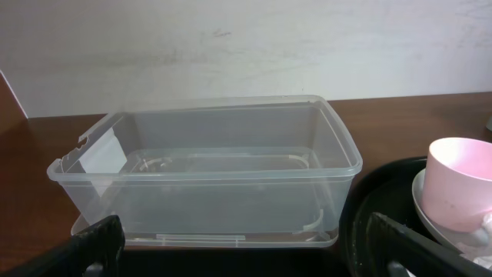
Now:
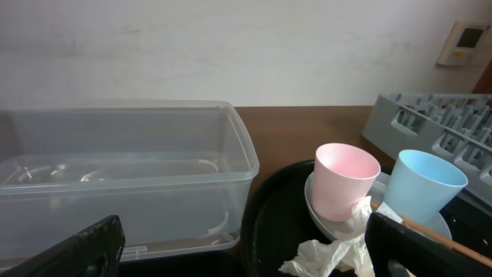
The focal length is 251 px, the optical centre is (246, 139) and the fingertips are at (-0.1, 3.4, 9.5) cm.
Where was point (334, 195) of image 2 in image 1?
[457, 200]
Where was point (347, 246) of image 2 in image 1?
[487, 263]
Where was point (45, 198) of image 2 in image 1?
[157, 185]
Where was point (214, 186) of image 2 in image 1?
[307, 182]
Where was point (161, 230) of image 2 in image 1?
[258, 222]
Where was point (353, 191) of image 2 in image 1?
[485, 195]
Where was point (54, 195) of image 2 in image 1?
[164, 184]
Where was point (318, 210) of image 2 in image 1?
[432, 216]
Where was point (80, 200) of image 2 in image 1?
[185, 189]
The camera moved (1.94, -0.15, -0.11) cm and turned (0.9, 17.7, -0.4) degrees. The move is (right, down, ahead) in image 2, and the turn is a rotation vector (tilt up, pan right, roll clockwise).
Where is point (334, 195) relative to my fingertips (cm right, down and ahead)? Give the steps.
In image 1: (457, 200)
Lens distortion: small, but the shift is too small to rely on once the turn is undone
Depth: about 30.4 cm
Right of the camera: about 10.8 cm
Down from the camera: about 6.9 cm
From the fingertips = (right, down, depth) - fingertips = (10.8, 6.9, 30.4) - (-0.1, 3.4, 9.5) = (10.9, 3.5, 20.9) cm
Would closing now pinch that exact spot? no
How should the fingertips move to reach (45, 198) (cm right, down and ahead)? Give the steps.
In image 1: (157, 185)
Lens distortion: small, but the shift is too small to rely on once the turn is undone
Depth: about 20.9 cm
Right of the camera: about -17.0 cm
Down from the camera: about 5.0 cm
From the fingertips = (right, down, depth) - fingertips = (-17.0, 5.0, 20.9) - (-0.1, 3.4, 9.5) = (-16.9, 1.6, 11.4) cm
Would closing now pinch that exact spot? no
